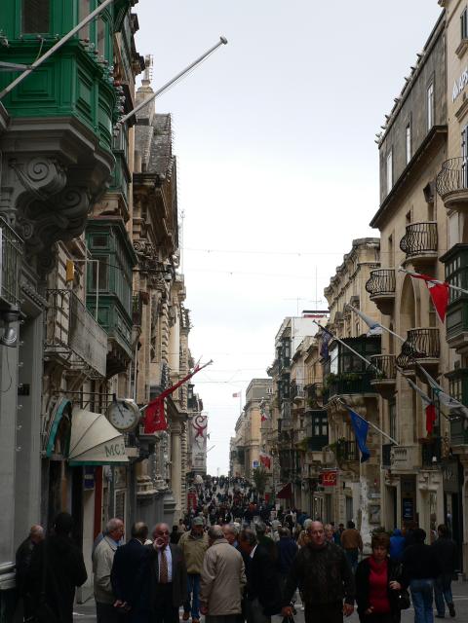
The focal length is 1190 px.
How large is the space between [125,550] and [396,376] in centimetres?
3477

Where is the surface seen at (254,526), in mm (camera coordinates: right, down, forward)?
(326, 3346, 18453)

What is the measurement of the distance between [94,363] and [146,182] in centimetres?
1758

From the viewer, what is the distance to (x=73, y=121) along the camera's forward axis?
1295 cm

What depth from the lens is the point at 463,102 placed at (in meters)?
35.3

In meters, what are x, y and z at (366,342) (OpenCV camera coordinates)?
(5.97, 1.39, 53.56)

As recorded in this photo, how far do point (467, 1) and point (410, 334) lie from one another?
1125cm

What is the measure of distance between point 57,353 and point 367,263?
3954cm

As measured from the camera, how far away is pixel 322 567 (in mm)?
12195

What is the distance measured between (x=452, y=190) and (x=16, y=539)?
23164 mm

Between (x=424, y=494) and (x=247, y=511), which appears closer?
(x=424, y=494)

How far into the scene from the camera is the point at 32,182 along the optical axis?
13.1 metres

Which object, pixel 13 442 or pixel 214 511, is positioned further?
pixel 214 511

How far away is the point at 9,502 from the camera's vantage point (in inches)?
512

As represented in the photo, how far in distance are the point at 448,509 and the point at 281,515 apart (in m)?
25.0

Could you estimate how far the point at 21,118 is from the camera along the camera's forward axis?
12.9m

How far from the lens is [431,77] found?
41.1 m

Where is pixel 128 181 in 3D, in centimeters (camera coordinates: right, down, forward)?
(-299, -368, 3350)

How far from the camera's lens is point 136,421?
2611 cm

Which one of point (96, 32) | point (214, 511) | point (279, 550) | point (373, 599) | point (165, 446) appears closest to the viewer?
point (373, 599)

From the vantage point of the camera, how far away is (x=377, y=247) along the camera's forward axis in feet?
189

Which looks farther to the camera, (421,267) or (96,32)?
(421,267)

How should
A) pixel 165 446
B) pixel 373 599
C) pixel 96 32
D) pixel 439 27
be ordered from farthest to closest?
pixel 165 446, pixel 439 27, pixel 96 32, pixel 373 599
